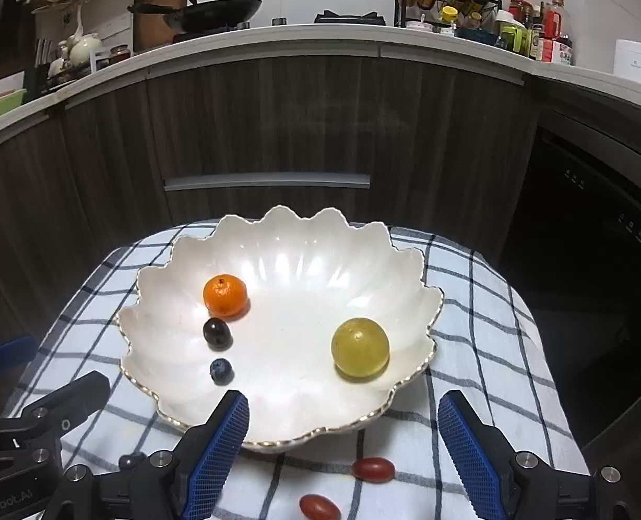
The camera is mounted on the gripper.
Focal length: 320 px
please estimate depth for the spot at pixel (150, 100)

About 27.7 inches.

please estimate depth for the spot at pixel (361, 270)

About 13.5 inches.

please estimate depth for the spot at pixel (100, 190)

About 34.1 inches.

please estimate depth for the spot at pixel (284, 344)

About 11.4 inches.

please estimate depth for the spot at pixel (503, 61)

About 21.7 inches.

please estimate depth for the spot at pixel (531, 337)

About 11.4 inches.

